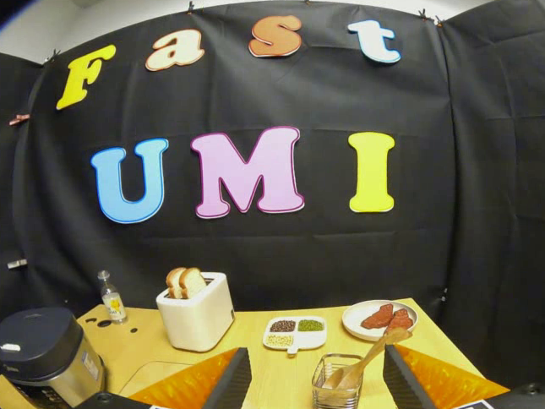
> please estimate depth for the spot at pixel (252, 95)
The spot at pixel (252, 95) sits about 85.9 cm away.
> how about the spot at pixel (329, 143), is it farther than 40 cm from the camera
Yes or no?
Yes
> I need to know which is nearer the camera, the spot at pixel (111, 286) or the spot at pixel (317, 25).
The spot at pixel (111, 286), I think.
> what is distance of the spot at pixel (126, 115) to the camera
Looks like 83.7 cm.
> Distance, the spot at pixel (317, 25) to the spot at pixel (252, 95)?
It's about 46.6 cm.
